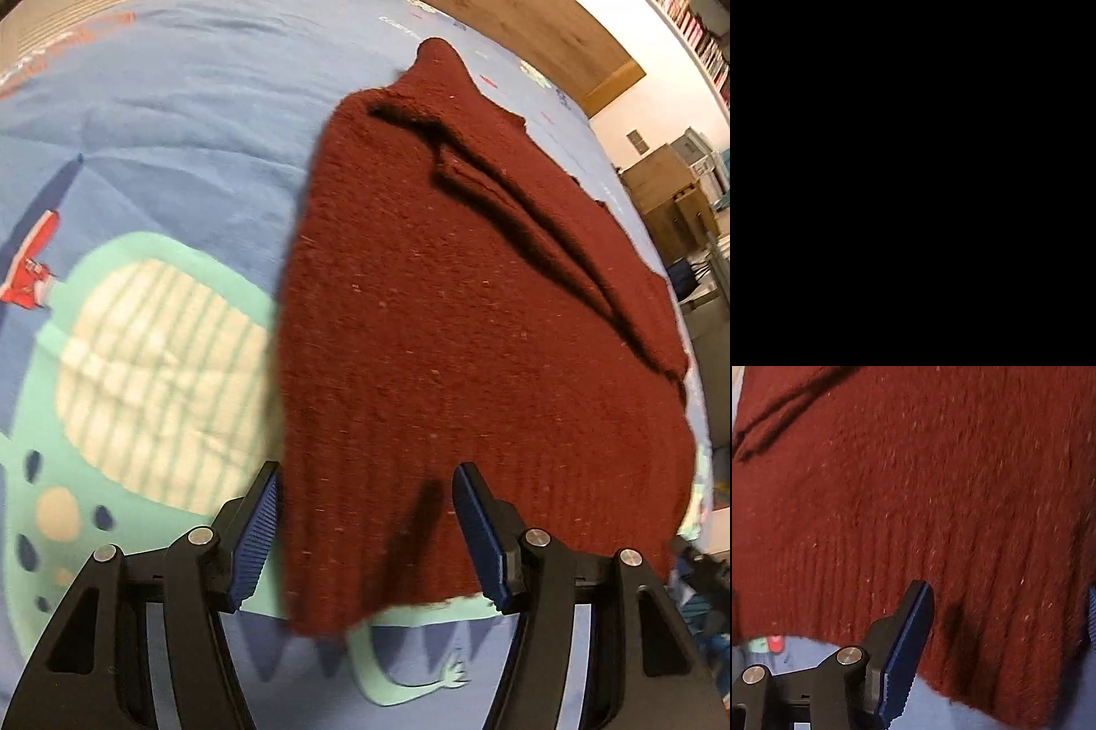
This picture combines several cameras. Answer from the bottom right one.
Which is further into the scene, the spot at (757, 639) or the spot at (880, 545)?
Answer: The spot at (757, 639) lies farther out.
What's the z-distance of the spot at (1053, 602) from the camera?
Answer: Looks like 11.9 centimeters.
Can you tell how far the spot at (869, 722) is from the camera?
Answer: It's roughly 7.7 centimeters from the lens.
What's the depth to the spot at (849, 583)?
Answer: It's roughly 19.5 centimeters from the lens.
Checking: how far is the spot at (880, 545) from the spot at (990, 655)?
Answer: Roughly 7.9 centimeters in a straight line.
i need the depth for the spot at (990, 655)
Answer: It's roughly 13.2 centimeters from the lens.
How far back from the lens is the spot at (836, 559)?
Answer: Maybe 20.6 centimeters.
